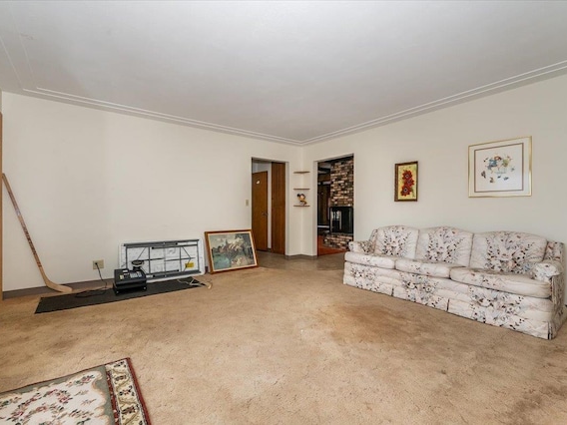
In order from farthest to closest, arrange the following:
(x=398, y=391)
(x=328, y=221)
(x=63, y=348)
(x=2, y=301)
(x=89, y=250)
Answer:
(x=328, y=221)
(x=89, y=250)
(x=2, y=301)
(x=63, y=348)
(x=398, y=391)

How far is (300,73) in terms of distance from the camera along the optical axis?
3160 mm

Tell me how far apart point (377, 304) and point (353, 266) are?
87 cm

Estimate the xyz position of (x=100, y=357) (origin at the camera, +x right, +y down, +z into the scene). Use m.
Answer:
(-1.44, 1.14, 2.17)

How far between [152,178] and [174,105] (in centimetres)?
133

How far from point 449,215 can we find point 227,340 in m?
3.61

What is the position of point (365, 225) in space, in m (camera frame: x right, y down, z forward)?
(1.55, 0.25, 5.37)

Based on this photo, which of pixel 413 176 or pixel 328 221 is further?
pixel 328 221

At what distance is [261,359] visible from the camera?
7.16ft

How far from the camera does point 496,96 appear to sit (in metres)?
3.78

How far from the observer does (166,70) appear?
120 inches

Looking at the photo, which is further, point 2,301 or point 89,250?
point 89,250

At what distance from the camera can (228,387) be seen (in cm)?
184

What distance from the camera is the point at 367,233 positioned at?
5.33 meters

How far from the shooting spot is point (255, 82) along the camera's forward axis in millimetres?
3379

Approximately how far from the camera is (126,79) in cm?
328

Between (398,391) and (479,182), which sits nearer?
(398,391)

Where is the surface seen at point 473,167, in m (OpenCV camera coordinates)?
(2.64, -0.63, 3.99)

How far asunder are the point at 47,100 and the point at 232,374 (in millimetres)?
4457

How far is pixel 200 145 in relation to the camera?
17.3ft

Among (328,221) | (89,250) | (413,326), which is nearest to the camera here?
(413,326)

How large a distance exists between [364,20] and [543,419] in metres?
2.89

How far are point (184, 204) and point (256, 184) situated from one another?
2.90m
